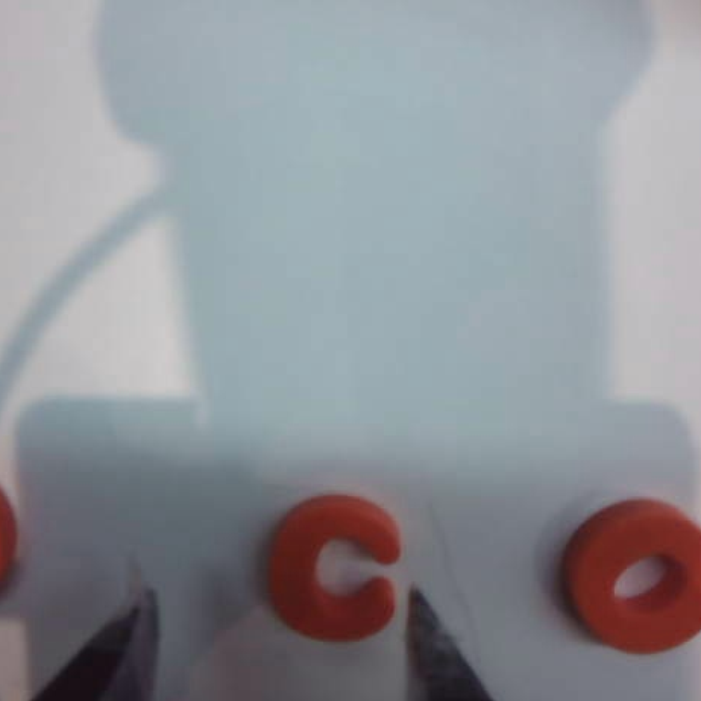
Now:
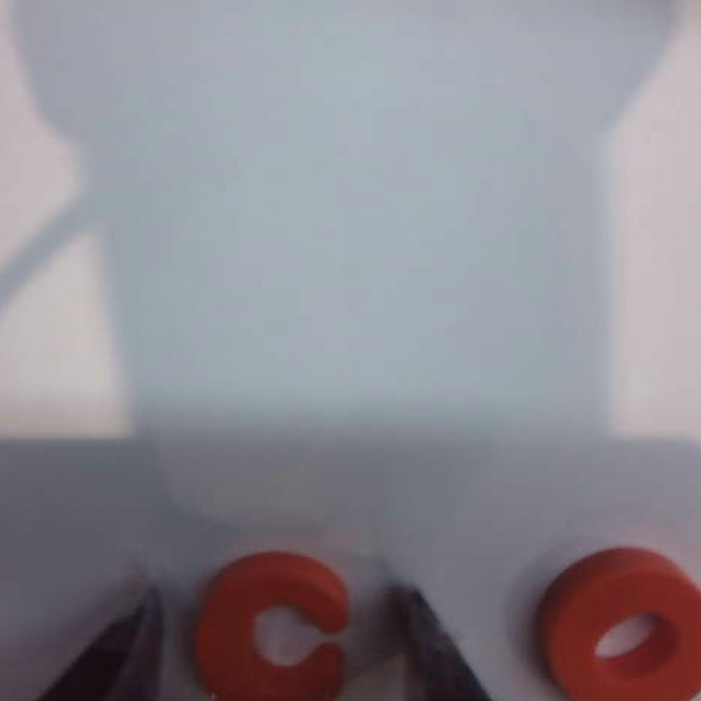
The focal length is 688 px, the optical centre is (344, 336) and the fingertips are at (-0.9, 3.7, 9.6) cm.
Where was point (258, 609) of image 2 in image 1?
[321, 543]
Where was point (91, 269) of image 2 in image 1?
[165, 247]
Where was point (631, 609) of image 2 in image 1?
[644, 551]
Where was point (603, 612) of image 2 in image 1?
[619, 555]
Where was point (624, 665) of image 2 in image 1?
[640, 601]
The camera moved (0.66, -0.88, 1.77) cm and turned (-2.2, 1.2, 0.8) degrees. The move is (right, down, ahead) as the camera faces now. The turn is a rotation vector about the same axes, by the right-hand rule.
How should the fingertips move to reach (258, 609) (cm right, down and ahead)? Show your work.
Same point in image 1: (321, 543)
Lens distortion: small
Corrected for the turn = (321, 543) rotated by (2.2, -1.2, -0.8) degrees = (310, 515)
Disparity in y = 515 − 609 = -94 px
Pixels from centre = 515 − 336 = 179 px
Depth = (focal length × move down − pixels from centre × move ahead) ÷ disparity = (688 × (-0.88) − 179 × 1.77) ÷ (-94) = (-605.44 − 316.83) ÷ (-94) = -922.27 ÷ (-94) = 9.8 cm
Right of the camera = (x − centre x) × depth ÷ focal length = (258 − 344) × 9.8 ÷ 688 = -1.2 cm
Down from the camera = (y − centre y) × depth ÷ focal length = (609 − 336) × 9.8 ÷ 688 = 3.9 cm
Offset = (right, down, depth) − fingertips = (-1.2, 3.9, 9.8) − (-0.9, 3.7, 9.6) = (-0.3, 0.2, 0.2) cm
Is that point where the fingertips would close? yes
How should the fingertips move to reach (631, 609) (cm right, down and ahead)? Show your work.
Same point in image 1: (644, 551)
Lens distortion: small
Corrected for the turn = (644, 551) rotated by (2.2, -1.2, -0.8) degrees = (627, 517)
Disparity in y = 517 − 609 = -92 px
Pixels from centre = 517 − 336 = 181 px
Depth = (focal length × move down − pixels from centre × move ahead) ÷ disparity = (688 × (-0.88) − 181 × 1.77) ÷ (-92) = (-605.44 − 320.37) ÷ (-92) = -925.81 ÷ (-92) = 10.1 cm
Right of the camera = (x − centre x) × depth ÷ focal length = (631 − 344) × 10.1 ÷ 688 = 4.2 cm
Down from the camera = (y − centre y) × depth ÷ focal length = (609 − 336) × 10.1 ÷ 688 = 4.0 cm
Offset = (right, down, depth) − fingertips = (4.2, 4.0, 10.1) − (-0.9, 3.7, 9.6) = (5.1, 0.3, 0.5) cm
Is that point where the fingertips would close? no
